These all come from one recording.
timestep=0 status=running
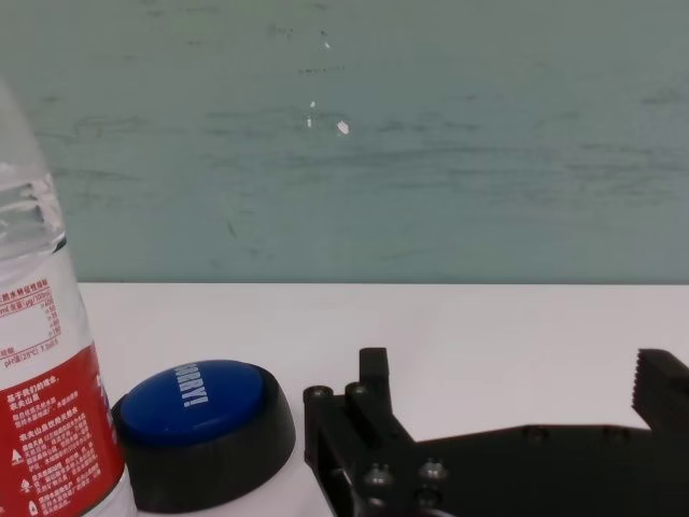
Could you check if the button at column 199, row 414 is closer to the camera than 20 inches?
Yes.
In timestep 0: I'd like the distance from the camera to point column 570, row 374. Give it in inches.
14.0 inches.
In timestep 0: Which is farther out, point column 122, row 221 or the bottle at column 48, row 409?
Point column 122, row 221.
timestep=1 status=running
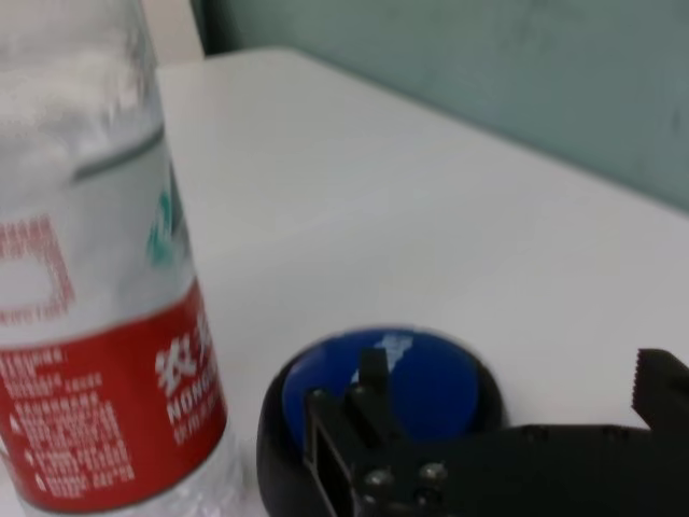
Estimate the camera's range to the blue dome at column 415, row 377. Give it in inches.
8.2 inches.
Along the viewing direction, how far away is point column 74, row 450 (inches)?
6.4 inches.
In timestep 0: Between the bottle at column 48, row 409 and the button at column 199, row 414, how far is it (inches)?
3.1 inches.
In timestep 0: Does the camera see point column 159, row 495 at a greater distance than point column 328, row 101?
No.
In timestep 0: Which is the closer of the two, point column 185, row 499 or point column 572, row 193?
Point column 185, row 499.
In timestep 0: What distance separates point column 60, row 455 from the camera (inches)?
8.5 inches.
